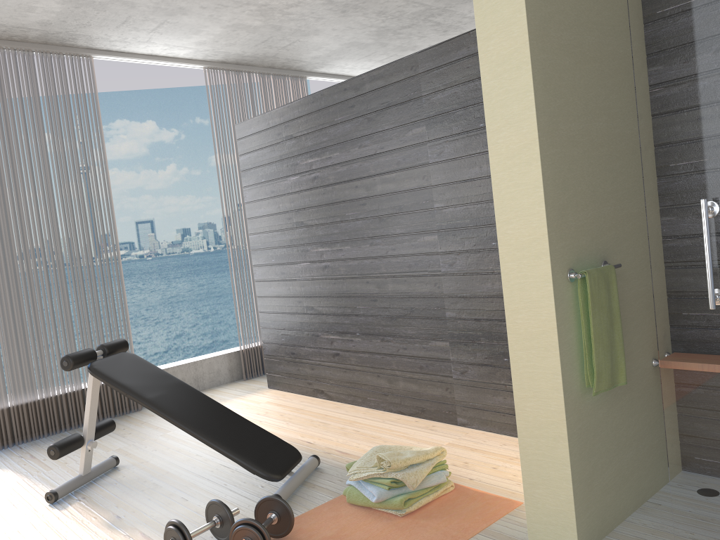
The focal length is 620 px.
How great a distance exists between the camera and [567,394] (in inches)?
82.2

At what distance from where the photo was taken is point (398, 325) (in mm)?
3876

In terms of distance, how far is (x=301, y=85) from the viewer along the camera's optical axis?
6.00 meters

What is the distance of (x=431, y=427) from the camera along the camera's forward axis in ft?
12.0

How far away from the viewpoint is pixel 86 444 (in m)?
3.31

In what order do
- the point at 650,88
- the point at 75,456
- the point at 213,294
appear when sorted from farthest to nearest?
the point at 213,294 → the point at 75,456 → the point at 650,88

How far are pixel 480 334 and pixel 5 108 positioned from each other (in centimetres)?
354

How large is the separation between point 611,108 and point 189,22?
312 cm

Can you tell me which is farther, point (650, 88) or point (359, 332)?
point (359, 332)

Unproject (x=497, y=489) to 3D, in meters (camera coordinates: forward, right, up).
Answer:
(2.72, 0.60, -0.96)

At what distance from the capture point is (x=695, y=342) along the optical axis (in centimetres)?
177

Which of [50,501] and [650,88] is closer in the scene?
[650,88]

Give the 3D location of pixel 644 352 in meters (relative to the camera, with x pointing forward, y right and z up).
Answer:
(2.48, 1.13, -0.33)

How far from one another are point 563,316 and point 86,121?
3.94 metres

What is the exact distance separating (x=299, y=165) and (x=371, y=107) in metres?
0.83

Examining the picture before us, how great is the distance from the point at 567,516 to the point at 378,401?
2066 mm

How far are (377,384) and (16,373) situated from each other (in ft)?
8.18

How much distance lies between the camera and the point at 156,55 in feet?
16.3

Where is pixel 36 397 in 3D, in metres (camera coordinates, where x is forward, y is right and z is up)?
(4.36, -2.27, -0.89)

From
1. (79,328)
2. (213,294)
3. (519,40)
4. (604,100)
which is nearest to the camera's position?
(519,40)

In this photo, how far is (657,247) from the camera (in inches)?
71.4

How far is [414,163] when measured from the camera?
361 centimetres

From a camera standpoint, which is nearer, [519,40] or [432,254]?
[519,40]
